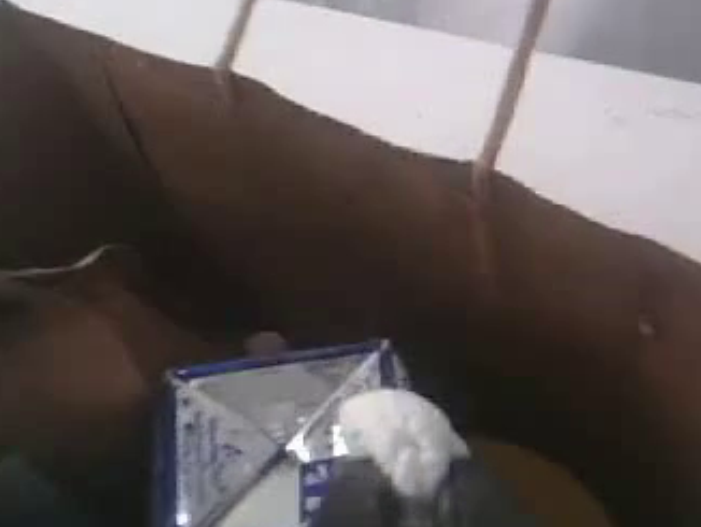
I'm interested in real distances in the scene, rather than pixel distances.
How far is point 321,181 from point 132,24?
1.525 feet

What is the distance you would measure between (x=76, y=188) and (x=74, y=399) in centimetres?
10.6

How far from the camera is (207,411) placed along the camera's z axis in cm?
19.4

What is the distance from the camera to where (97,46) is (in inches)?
10.03

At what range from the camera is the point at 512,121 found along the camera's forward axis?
1.951 ft

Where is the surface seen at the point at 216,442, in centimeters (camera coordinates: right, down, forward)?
(-2.4, 3.2, 18.9)

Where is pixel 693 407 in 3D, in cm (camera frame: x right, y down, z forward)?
(7.3, 3.1, 22.3)

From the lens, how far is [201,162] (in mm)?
273

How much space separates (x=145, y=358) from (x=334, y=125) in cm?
6.4

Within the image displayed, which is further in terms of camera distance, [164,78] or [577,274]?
[164,78]

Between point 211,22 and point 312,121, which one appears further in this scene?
point 211,22

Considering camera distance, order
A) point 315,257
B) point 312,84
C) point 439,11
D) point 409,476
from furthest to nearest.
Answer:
point 439,11, point 312,84, point 315,257, point 409,476

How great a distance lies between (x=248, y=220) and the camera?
28.5 cm

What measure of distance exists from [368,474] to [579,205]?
0.46m

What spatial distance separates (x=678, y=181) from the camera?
1.817 ft

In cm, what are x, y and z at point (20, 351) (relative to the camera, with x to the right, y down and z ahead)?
(-5.9, 1.6, 19.2)

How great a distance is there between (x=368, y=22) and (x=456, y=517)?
0.58 m

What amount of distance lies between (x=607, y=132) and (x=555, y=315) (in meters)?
0.37

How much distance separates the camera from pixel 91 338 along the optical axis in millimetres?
198

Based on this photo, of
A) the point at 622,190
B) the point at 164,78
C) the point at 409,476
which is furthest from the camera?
the point at 622,190

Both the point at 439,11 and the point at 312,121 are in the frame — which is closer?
the point at 312,121

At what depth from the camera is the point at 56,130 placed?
0.918ft

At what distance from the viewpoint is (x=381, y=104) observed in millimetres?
613
